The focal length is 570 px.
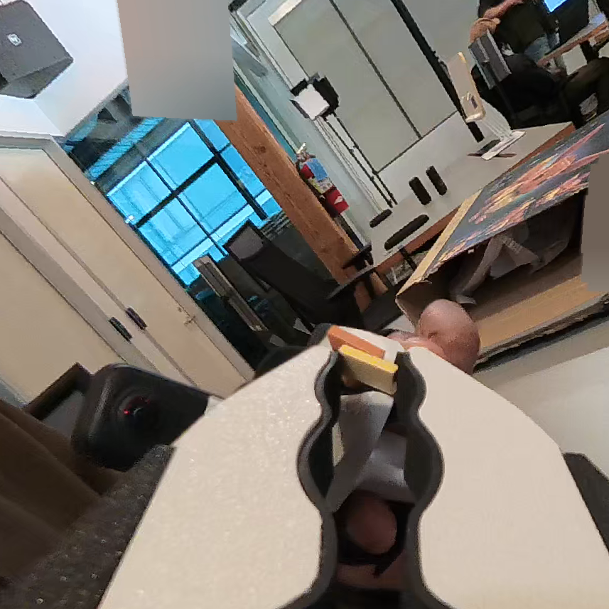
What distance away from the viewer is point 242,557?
7.3cm

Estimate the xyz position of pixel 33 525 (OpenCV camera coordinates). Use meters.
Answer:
(-0.143, 0.123, 0.311)

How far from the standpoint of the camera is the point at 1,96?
164.32 inches

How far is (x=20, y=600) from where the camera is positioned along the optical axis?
69mm

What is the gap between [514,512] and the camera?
77mm

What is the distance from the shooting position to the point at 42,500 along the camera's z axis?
0.348 metres

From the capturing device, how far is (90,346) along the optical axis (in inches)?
127.47

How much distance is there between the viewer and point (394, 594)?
250mm

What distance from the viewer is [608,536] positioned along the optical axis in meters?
0.072

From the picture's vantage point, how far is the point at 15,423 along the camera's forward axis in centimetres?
38.2
